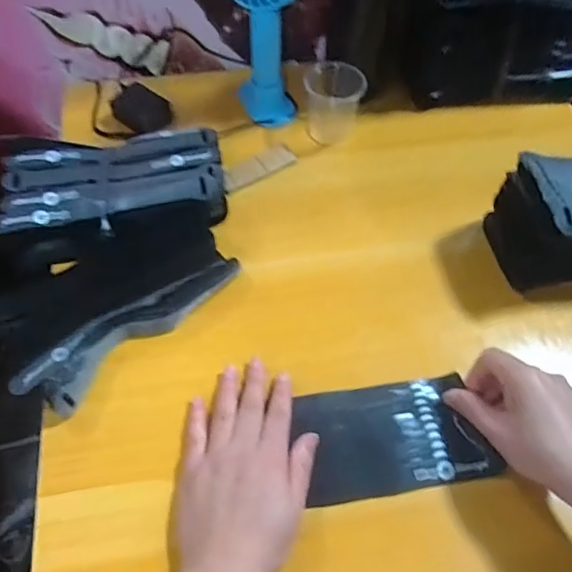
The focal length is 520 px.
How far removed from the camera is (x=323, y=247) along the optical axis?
1.722 feet

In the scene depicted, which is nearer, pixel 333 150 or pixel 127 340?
pixel 127 340

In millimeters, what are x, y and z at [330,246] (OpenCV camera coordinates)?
(45, -40, 527)

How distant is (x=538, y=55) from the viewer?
0.65 meters

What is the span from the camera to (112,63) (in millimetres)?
697

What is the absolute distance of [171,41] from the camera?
26.74 inches

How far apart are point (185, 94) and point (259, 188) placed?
0.19 m

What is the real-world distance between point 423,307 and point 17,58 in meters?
0.61

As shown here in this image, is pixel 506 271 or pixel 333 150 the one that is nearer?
pixel 506 271

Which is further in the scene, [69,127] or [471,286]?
[69,127]

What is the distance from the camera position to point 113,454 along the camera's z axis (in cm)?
38.5

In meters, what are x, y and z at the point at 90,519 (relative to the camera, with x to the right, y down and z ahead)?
(-0.137, 0.164, 0.362)

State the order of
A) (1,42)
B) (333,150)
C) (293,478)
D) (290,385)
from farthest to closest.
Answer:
(1,42) → (333,150) → (290,385) → (293,478)

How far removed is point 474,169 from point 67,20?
0.53 metres

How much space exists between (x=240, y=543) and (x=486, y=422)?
0.19m

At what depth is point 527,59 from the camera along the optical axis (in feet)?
2.12

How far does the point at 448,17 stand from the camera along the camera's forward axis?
0.60m

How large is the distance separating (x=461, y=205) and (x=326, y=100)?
197mm

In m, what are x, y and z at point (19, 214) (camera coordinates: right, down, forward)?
(-0.246, -0.066, 0.479)

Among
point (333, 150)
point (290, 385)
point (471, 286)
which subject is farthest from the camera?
point (333, 150)

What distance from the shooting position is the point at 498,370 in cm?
37.8

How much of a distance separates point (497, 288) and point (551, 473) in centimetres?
19.2

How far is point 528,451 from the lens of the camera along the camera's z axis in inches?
13.61
